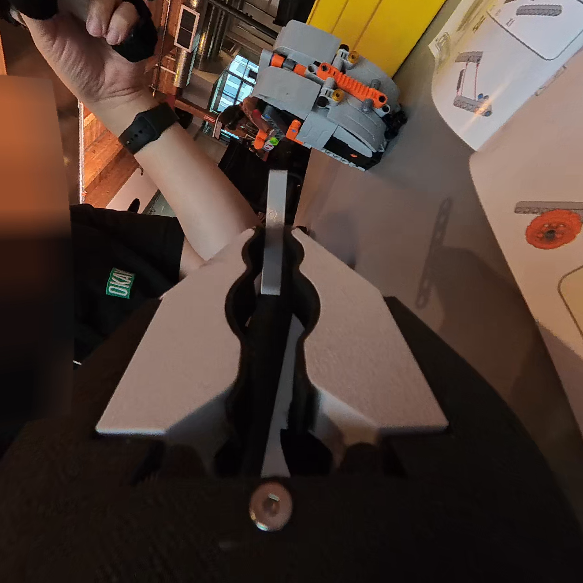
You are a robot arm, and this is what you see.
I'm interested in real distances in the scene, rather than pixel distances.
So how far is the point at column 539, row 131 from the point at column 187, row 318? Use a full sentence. The Euclidean distance from the point at column 539, row 131 to the point at column 187, row 318 measures 0.134 metres.
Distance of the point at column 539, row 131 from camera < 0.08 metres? no
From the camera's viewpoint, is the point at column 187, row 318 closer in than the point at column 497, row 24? yes
